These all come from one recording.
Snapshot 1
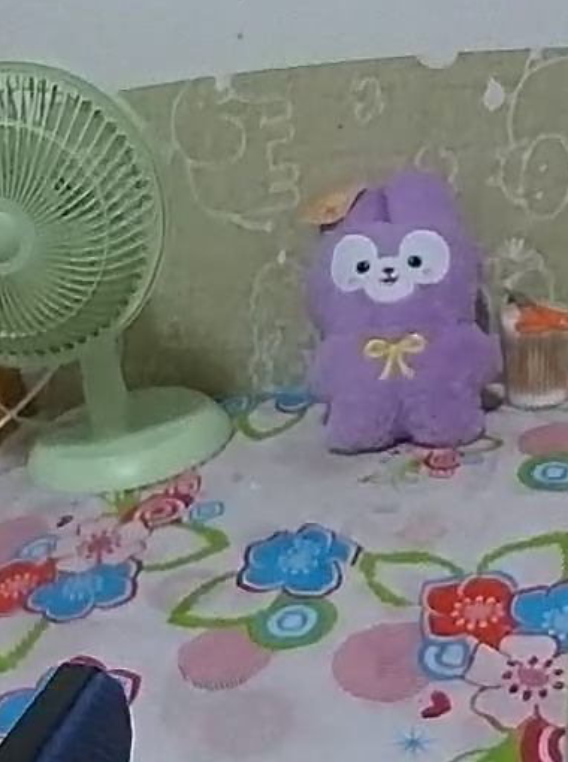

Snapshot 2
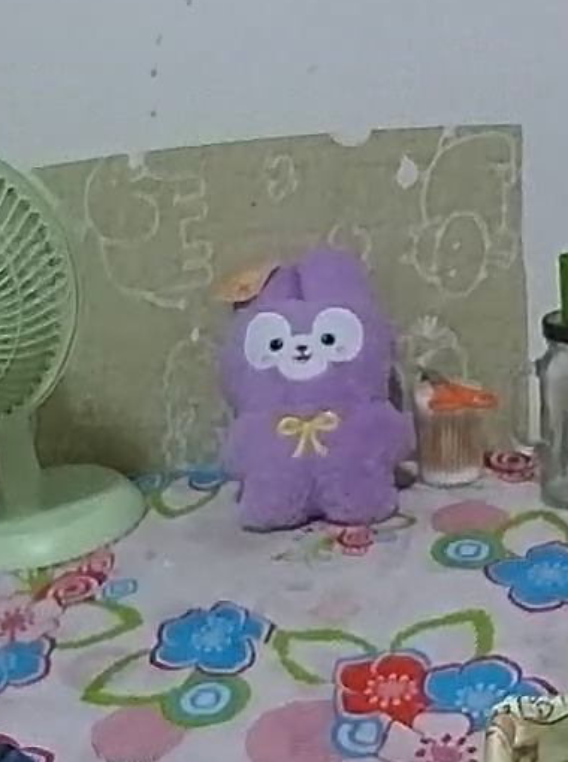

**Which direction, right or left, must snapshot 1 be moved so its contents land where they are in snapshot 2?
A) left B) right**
A

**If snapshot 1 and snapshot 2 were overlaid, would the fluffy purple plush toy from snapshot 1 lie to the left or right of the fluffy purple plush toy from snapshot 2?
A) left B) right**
B

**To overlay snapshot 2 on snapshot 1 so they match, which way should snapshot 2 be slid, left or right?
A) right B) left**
A

